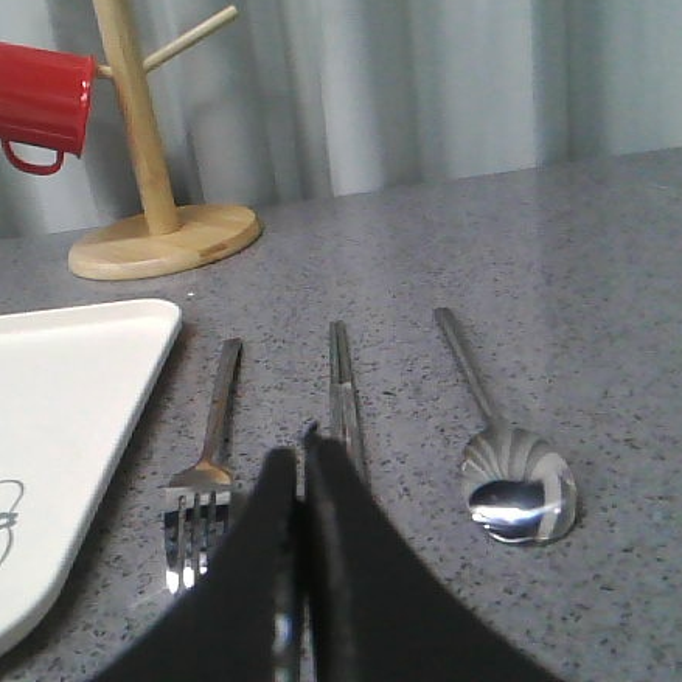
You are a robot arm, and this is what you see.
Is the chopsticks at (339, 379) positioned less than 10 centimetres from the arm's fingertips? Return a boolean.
False
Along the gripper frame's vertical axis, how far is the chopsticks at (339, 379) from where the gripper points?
9.3 centimetres down
